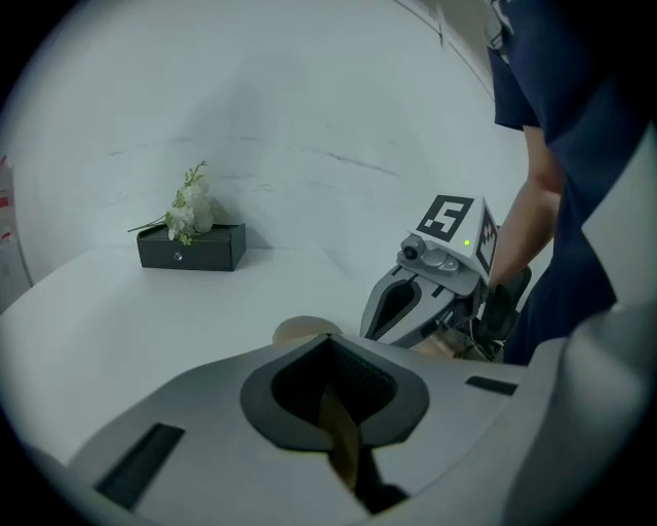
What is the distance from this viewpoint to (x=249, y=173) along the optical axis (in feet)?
1.216

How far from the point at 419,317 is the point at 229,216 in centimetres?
49.4

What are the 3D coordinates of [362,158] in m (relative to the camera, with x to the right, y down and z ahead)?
(0.116, -0.339, 0.451)

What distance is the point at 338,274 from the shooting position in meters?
0.390

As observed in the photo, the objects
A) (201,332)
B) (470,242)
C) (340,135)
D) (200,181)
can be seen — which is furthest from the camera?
(340,135)

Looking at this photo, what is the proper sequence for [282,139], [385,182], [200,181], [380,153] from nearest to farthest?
[200,181], [282,139], [380,153], [385,182]

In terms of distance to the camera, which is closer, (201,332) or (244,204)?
(201,332)

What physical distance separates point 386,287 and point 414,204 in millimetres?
573

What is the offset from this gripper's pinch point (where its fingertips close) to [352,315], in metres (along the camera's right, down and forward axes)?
(0.035, 0.041, 0.147)

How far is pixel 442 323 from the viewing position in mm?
119

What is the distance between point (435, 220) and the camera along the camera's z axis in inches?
5.56

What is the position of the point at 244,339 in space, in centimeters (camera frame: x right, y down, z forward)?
(-10.7, 10.2, 17.5)

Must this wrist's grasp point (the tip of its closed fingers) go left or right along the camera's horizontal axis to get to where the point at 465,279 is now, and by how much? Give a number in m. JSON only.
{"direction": "right", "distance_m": 0.115}

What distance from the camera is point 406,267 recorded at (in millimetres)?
172

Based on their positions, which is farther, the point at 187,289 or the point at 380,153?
the point at 380,153

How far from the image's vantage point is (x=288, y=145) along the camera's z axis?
0.372 meters

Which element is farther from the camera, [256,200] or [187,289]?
[256,200]

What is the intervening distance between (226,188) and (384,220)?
1.788 feet

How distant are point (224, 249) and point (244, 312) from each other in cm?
15.3

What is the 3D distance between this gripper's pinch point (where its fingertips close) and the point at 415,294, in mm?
91

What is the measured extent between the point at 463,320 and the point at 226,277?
38.1 centimetres

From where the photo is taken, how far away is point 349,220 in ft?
1.723

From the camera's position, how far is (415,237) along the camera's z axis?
15.5 centimetres

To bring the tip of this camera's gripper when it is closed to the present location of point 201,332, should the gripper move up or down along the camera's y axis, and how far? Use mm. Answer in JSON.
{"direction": "down", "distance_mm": 42}

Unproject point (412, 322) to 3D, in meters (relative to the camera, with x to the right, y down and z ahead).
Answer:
(0.078, 0.056, 0.128)

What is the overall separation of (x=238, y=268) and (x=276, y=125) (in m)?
0.398

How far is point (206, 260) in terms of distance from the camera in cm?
28.3
